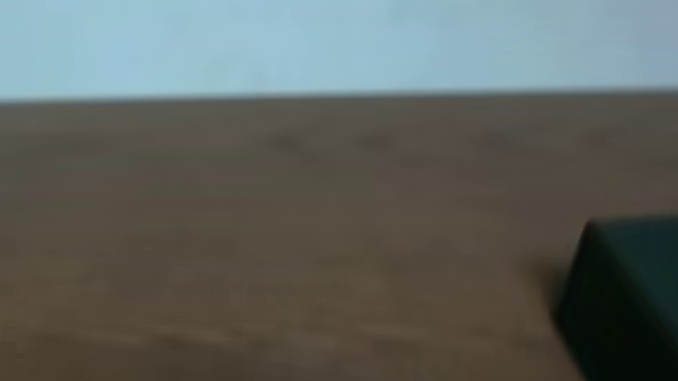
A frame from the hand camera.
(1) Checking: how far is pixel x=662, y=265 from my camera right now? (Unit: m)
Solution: 0.309 m
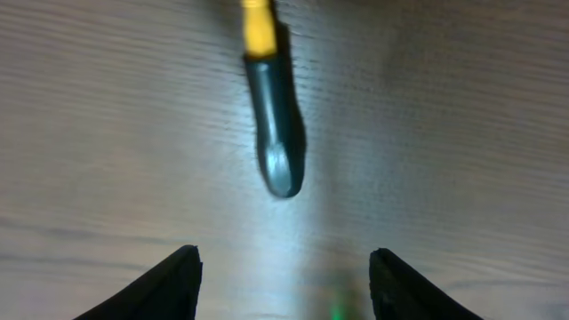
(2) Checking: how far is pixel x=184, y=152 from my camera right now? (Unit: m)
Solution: 0.158 m
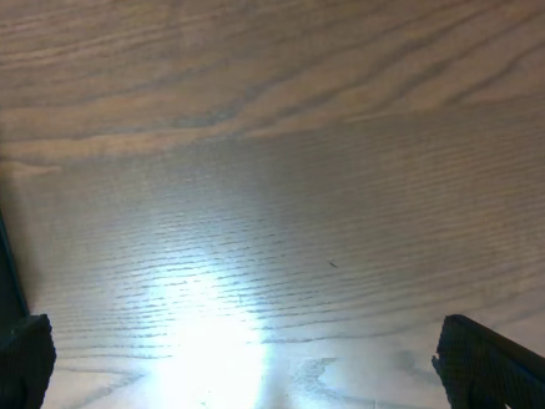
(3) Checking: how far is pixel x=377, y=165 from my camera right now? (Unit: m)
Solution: 0.291 m
